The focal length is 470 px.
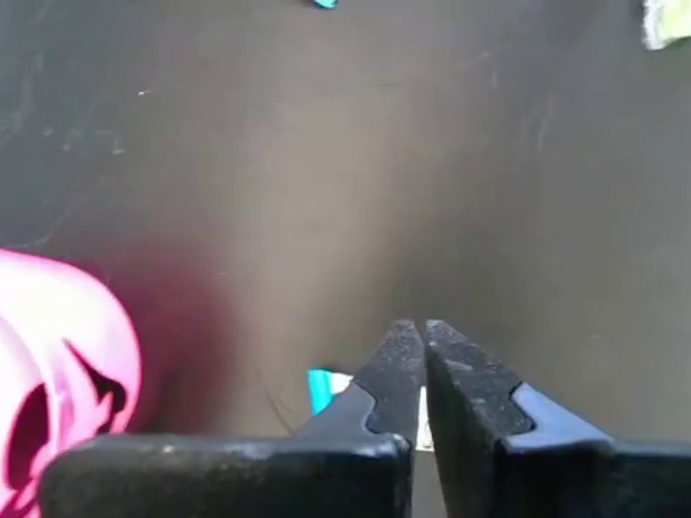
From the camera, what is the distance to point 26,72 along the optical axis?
9.74 inches

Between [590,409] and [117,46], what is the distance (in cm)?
29.5

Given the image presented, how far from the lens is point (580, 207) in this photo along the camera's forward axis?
0.708 ft

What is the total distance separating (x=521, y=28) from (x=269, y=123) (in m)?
0.13

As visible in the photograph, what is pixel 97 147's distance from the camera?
0.24 m

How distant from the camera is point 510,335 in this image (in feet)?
0.72

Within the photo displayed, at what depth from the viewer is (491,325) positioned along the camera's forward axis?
220mm

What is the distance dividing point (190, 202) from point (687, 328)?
24.6 cm

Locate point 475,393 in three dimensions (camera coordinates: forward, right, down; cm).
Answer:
(6.8, 1.9, 2.0)

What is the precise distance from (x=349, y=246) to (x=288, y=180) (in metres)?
0.04

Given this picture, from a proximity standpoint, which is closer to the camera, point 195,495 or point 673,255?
point 195,495

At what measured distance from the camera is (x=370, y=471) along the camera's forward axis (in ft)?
0.12

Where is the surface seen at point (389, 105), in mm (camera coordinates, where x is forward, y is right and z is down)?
(227, 21, -75)

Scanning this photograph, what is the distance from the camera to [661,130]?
212 millimetres

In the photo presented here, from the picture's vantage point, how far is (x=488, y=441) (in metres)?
0.06

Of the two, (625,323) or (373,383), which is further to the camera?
(625,323)

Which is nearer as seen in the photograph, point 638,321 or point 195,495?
point 195,495

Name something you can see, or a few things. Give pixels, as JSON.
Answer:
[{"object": "blue-and-white candy", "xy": [327, 389]}]
